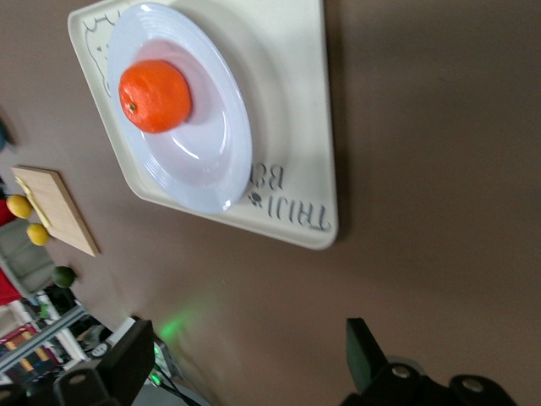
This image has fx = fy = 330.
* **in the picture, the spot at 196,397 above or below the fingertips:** below
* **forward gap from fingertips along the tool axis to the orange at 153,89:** 17.4 centimeters
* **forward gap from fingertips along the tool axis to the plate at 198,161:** 25.5 centimeters
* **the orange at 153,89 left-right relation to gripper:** left
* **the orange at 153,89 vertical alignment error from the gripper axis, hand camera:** up: 15.3 centimeters
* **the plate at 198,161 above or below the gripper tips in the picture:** above
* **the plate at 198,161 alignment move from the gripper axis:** left: 7.9 centimeters, up: 8.5 centimeters
